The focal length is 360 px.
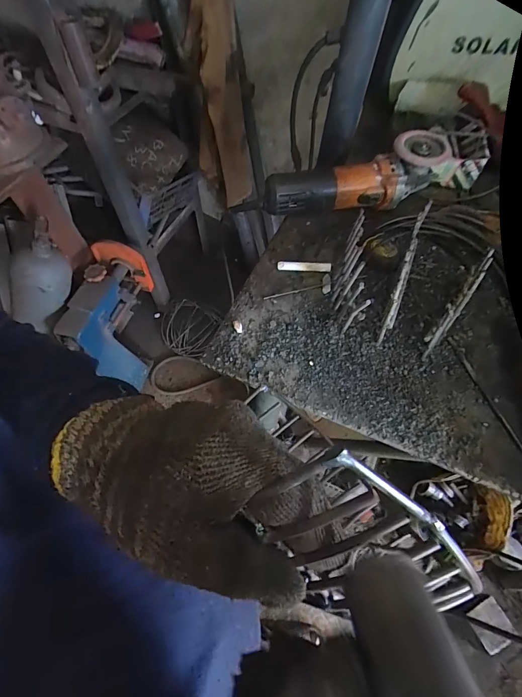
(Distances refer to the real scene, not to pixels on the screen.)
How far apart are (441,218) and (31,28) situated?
1.025 metres

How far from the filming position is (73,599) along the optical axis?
19.7cm

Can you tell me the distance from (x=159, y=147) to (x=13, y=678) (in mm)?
1393

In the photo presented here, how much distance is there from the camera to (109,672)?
18.7cm

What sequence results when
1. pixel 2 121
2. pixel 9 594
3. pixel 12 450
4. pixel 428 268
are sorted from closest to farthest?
pixel 9 594
pixel 12 450
pixel 428 268
pixel 2 121

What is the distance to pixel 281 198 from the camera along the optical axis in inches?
21.38

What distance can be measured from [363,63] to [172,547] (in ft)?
1.952

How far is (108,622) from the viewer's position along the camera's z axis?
20.1 cm

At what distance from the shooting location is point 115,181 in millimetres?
1057

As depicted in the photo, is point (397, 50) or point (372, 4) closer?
point (372, 4)

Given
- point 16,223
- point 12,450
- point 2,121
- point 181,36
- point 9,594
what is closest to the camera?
point 9,594

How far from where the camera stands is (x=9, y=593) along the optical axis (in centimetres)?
17.0

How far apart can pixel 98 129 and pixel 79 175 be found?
17.06 inches

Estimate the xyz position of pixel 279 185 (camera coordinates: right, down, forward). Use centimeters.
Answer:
(2.8, -24.9, 54.4)

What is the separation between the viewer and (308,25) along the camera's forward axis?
929 mm

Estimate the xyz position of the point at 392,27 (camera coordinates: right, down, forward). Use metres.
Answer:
(0.220, -0.536, 0.595)

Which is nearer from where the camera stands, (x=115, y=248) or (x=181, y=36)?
(x=181, y=36)

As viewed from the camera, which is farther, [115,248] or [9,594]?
[115,248]

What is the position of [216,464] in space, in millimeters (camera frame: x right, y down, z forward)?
(-20, 51, 157)

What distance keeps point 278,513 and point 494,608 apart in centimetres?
116.8

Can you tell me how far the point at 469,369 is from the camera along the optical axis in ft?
1.485

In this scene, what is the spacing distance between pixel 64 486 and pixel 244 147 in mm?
1110

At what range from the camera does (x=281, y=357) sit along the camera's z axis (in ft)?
1.487
